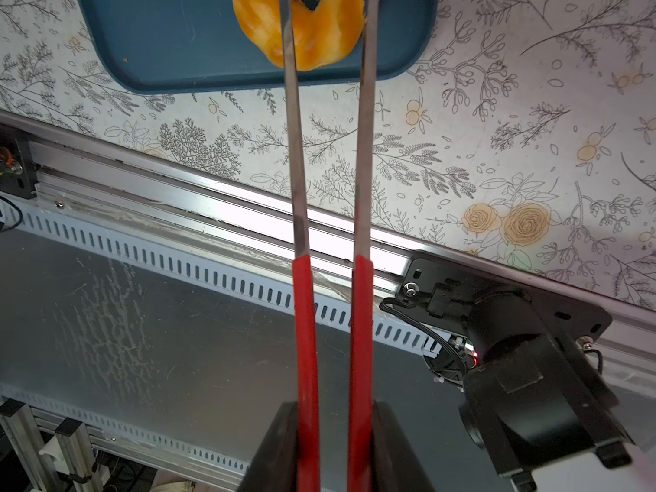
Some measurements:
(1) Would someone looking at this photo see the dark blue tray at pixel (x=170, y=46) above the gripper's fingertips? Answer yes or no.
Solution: yes
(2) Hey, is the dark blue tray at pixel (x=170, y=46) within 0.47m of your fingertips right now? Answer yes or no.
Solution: yes
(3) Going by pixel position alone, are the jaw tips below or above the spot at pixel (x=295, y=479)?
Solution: above
